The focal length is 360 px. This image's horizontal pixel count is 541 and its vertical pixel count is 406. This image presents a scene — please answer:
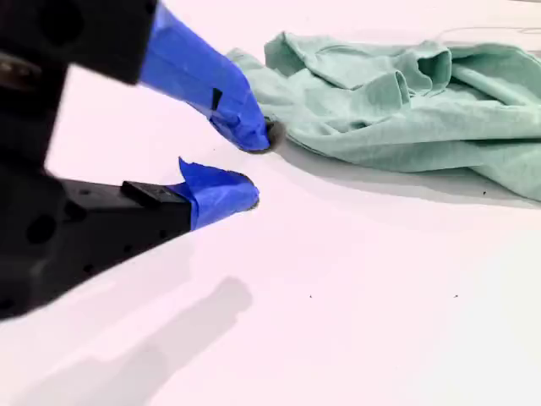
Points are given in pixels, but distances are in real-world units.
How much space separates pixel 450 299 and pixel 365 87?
149 millimetres

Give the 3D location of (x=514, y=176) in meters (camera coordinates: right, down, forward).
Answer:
(0.092, -0.009, 0.152)

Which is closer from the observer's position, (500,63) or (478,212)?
(478,212)

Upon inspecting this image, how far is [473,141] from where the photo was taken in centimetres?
15.3

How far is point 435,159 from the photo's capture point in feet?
0.532

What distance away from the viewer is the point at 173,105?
9.89 inches

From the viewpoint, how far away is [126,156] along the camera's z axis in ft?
0.667

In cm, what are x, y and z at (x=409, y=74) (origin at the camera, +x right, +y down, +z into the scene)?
(7.8, -8.8, 24.1)

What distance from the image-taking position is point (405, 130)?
15.1cm

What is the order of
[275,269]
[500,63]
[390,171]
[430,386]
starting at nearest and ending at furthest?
[430,386]
[275,269]
[390,171]
[500,63]

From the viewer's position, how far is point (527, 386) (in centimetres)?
10.0

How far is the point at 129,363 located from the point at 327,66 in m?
0.232

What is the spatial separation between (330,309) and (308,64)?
8.05 inches

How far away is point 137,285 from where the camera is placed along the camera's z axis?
132 millimetres

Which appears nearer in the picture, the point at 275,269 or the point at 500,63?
the point at 275,269

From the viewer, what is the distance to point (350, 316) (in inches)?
4.64

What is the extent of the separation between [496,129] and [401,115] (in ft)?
0.115

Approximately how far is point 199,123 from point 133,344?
154 millimetres

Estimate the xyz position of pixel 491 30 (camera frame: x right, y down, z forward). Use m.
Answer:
(0.198, -0.180, 0.367)

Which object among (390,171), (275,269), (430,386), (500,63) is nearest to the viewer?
(430,386)

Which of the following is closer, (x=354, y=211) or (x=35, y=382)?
(x=35, y=382)

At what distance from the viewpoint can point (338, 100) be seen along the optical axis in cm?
22.4

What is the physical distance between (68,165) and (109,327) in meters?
0.120
